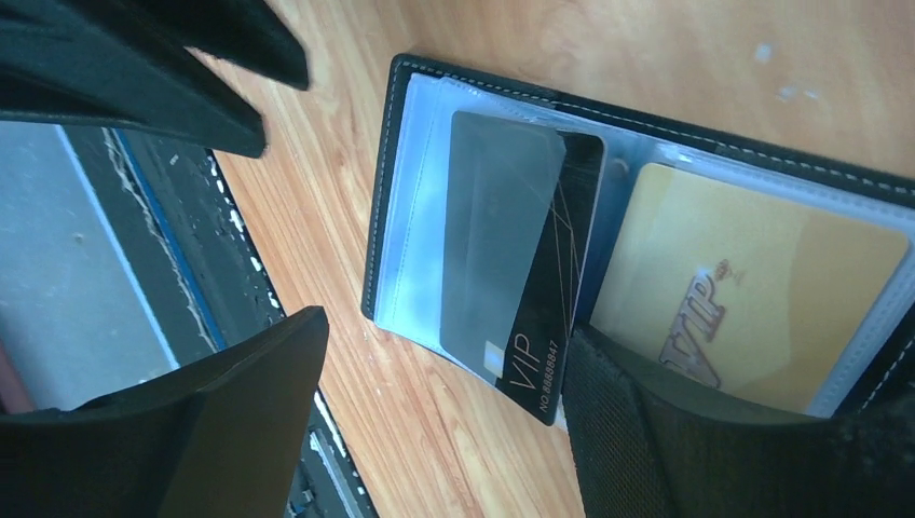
side-to-side offset of the gold card from fingertips
(Unit: cm) Use signs: + is right.
Answer: +8
Must the jaws be moved left so they line up with the card holder at pixel (x=643, y=139)? Reply YES or NO.
Answer: NO
Along the gripper's forward direction, how far do the fingertips have left to the card holder at pixel (x=643, y=139)? (Unit: cm)
Answer: 2
